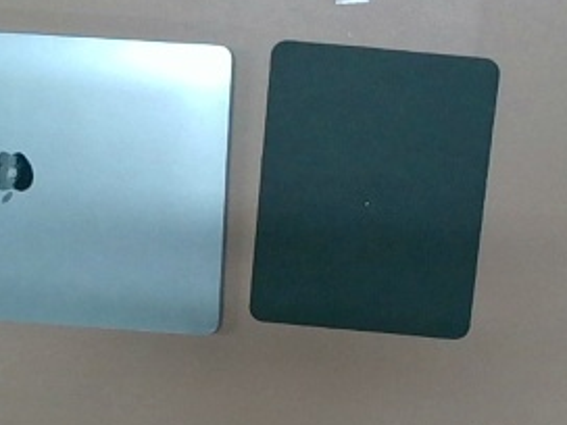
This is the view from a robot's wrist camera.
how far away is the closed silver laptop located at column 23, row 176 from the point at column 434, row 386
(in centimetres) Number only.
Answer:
33.5
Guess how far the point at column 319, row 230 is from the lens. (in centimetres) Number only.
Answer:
58.7
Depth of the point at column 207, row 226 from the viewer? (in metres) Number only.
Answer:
0.580
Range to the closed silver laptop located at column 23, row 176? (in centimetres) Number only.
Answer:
57.5
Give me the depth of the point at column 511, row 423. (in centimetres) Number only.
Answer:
61.0
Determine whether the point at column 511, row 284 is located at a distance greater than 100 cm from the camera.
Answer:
nope
